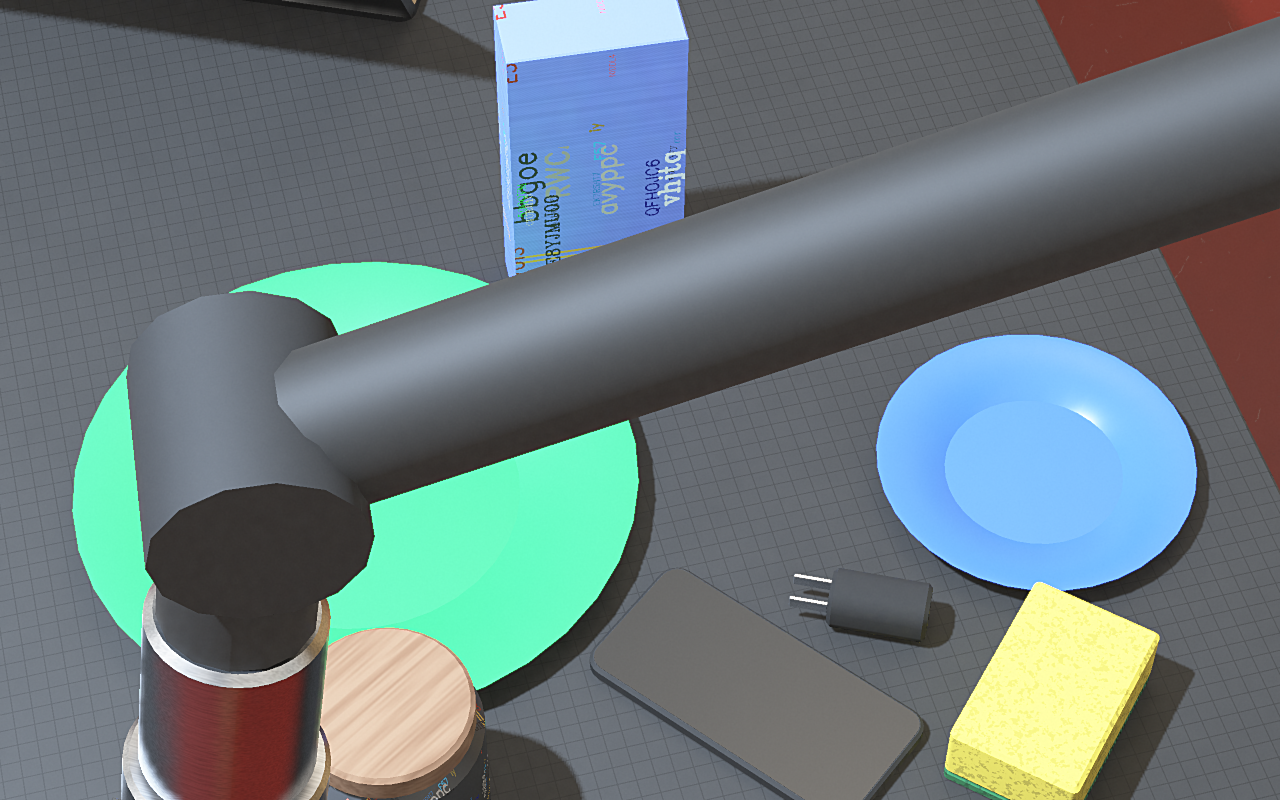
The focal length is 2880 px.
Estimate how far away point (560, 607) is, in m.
1.331
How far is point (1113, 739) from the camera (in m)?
1.292
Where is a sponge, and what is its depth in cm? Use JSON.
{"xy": [1051, 701], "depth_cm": 127.6}
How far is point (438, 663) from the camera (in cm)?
121.3
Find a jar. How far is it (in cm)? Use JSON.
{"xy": [402, 720], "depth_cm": 119.6}
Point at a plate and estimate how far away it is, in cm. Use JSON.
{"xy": [1036, 462], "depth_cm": 139.9}
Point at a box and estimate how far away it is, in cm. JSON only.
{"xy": [588, 123], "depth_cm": 135.5}
